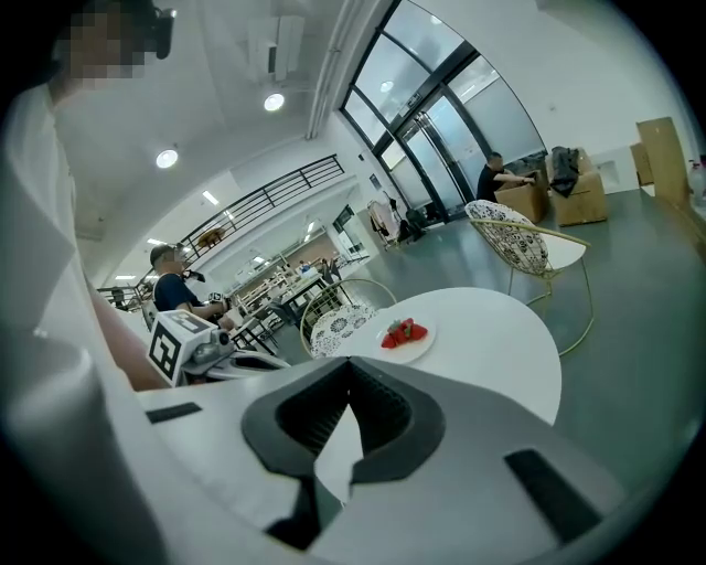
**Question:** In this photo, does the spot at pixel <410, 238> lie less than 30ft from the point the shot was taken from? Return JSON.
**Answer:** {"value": true}

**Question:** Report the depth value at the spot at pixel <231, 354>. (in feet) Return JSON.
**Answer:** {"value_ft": 0.6}

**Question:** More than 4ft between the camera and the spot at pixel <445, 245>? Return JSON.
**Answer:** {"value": true}

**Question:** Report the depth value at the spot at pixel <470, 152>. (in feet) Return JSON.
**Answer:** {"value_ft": 7.1}

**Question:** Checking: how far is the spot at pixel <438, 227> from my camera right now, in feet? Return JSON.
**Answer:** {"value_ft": 12.3}

